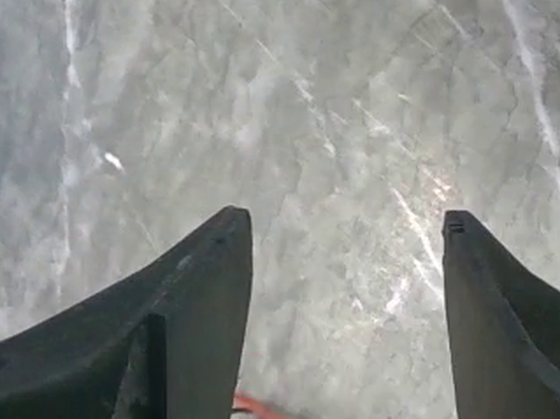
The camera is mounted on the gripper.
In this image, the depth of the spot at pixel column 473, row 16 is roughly 20.1cm.
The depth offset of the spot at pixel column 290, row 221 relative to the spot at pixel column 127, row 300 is 14.4cm.
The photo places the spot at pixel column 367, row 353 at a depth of 24.4cm.
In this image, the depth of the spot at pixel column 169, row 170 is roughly 25.9cm.
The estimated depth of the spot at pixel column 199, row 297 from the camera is 10.6cm.
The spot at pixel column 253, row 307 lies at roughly 25.8cm from the camera.
